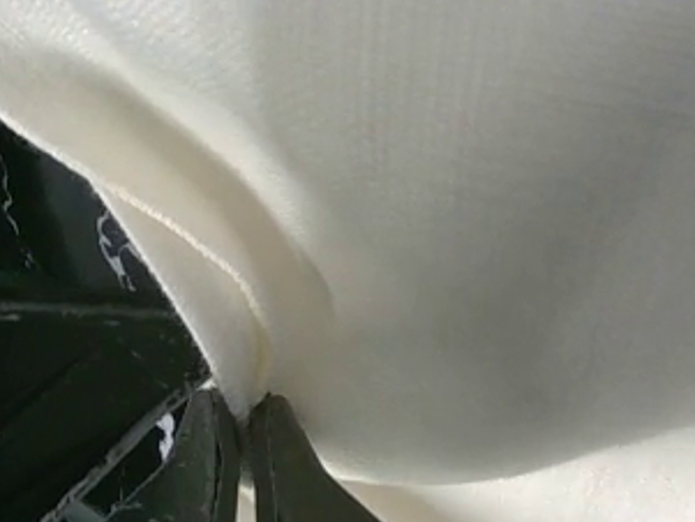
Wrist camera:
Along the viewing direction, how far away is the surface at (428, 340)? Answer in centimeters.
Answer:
14.8 cm
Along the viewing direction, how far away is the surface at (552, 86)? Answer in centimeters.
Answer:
12.0 cm
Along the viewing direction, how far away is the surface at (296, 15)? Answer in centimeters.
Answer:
11.4 cm
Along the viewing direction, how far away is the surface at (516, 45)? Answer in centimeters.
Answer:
11.8 cm
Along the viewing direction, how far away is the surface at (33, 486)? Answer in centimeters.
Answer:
19.6 cm
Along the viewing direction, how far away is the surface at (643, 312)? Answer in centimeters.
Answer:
13.9 cm
